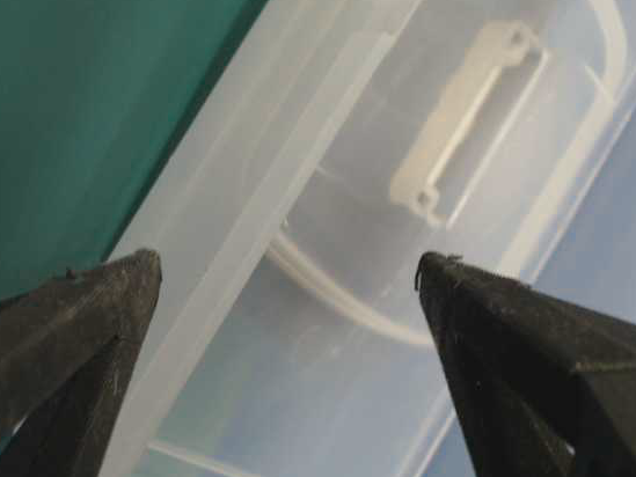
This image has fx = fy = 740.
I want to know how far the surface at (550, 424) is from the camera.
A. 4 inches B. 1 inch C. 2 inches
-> A
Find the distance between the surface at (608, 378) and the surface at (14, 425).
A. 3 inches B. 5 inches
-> A
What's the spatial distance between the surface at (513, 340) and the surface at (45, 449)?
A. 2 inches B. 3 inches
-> B
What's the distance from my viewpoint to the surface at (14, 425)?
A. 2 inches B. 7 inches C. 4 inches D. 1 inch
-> C
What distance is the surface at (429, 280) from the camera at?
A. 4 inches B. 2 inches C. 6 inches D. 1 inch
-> C
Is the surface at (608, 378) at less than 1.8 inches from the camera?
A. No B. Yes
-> A
